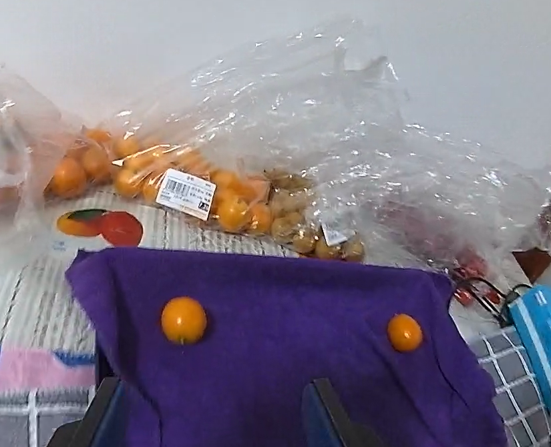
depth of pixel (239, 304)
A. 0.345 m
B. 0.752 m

A.

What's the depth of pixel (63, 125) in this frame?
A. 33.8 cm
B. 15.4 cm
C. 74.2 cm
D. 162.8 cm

A.

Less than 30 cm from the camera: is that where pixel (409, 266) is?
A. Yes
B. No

B.

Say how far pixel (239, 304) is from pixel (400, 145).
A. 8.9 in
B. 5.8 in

A.

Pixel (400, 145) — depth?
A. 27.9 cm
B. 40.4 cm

B.

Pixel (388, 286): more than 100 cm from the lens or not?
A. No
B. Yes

A.

